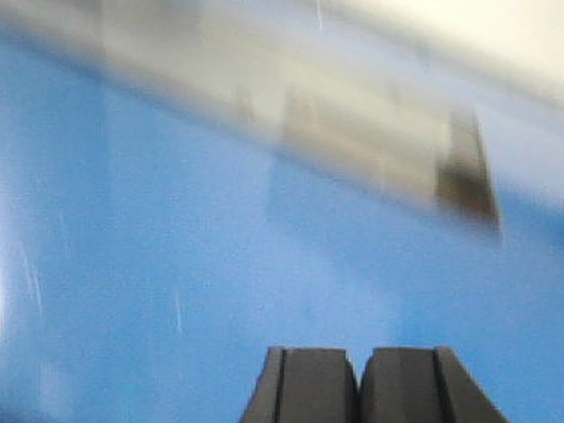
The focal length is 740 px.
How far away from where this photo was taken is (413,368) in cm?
10.6

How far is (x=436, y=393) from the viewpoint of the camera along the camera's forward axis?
10.1 cm

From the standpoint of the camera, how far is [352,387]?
104mm

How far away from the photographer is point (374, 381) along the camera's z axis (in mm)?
104

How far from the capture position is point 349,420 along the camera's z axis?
0.10 meters

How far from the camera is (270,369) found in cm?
10.9

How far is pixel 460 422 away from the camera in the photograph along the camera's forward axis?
3.62 inches

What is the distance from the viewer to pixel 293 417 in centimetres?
9.7
